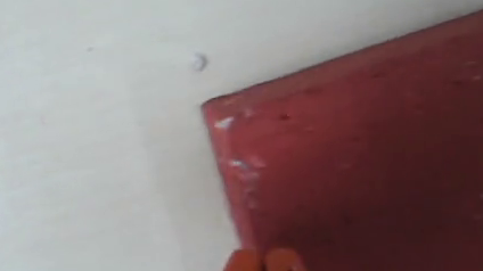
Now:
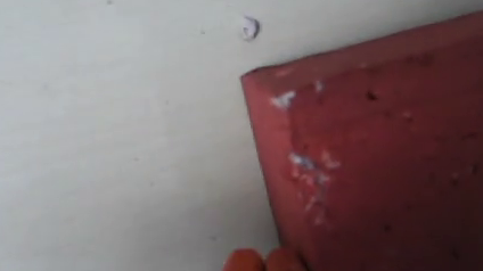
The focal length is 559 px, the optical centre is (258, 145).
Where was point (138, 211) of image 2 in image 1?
[126, 208]
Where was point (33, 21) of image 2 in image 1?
[36, 71]
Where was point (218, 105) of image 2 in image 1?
[181, 122]
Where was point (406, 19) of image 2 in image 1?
[318, 46]
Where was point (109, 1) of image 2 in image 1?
[92, 51]
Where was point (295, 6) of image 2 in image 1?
[233, 43]
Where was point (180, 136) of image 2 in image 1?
[154, 148]
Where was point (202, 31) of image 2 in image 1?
[163, 67]
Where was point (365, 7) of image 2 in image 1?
[286, 39]
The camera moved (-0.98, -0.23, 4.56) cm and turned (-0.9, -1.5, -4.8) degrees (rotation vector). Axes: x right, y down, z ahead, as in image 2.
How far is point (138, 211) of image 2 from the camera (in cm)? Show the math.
In image 1: (126, 208)
Lens distortion: small
Corrected for the turn = (126, 208) rotated by (0.9, 1.5, 4.8) degrees = (137, 188)
Disparity in y = 188 − 211 = -23 px
Pixels from centre = 188 − 145 = 43 px
Depth = (focal length × move down − pixels from centre × move ahead) / disparity = (559 × (-0.23) − 43 × 4.56) / (-23) = (-128.57 − 196.08) / (-23) = -324.65 / (-23) = 14.1 cm
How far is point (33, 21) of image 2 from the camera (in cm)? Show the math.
In image 1: (36, 71)
Lens distortion: small
Corrected for the turn = (36, 71) rotated by (0.9, 1.5, 4.8) degrees = (59, 45)
Disparity in x = 59 − 33 = 26 px
Pixels from centre = 59 − 258 = -199 px
Depth = (focal length × move right − pixels from centre × move ahead) / disparity = (559 × (-0.98) − (-199) × 4.56) / 26 = (-547.82 − (-907.44)) / 26 = 359.62 / 26 = 13.8 cm
